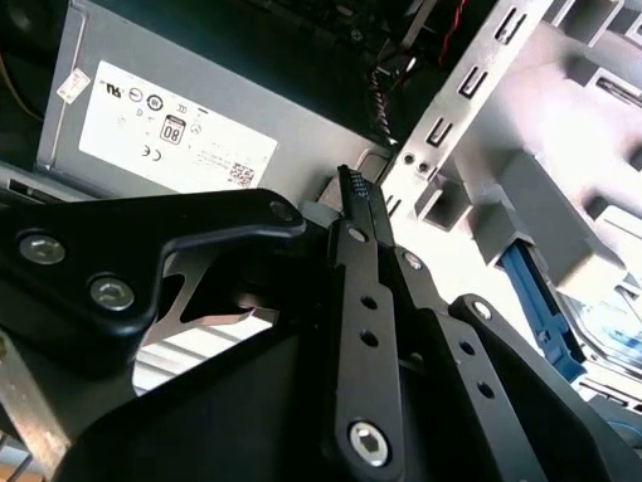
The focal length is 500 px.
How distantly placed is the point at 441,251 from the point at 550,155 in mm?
114

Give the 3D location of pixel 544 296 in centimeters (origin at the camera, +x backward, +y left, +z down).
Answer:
(-32.3, -14.5, 3.6)

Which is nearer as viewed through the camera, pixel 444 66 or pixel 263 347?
pixel 263 347

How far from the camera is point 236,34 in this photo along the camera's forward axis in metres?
0.243

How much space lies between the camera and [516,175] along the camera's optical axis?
36.0 centimetres

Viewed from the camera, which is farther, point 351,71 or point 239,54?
point 351,71

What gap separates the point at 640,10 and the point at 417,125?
221 mm

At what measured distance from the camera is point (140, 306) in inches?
2.87

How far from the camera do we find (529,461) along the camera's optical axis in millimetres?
72

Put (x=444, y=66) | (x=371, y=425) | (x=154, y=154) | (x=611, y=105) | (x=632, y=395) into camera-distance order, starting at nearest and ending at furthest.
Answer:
1. (x=371, y=425)
2. (x=444, y=66)
3. (x=154, y=154)
4. (x=632, y=395)
5. (x=611, y=105)

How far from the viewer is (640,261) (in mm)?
423

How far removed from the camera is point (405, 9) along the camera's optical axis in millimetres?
234

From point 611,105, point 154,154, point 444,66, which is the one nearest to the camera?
point 444,66

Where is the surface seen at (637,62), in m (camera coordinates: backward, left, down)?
(-0.330, -0.212, -0.120)

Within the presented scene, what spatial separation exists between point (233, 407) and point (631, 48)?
36.7 cm

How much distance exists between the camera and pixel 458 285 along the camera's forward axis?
0.444 metres

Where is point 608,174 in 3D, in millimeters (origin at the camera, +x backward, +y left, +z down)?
(-375, -217, -50)

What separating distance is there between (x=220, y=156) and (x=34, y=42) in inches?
8.46

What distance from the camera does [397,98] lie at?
27.5 centimetres

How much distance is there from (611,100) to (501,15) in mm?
228

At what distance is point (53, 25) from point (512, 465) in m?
0.373

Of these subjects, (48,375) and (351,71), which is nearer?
(48,375)

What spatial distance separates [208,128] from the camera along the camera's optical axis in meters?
0.208
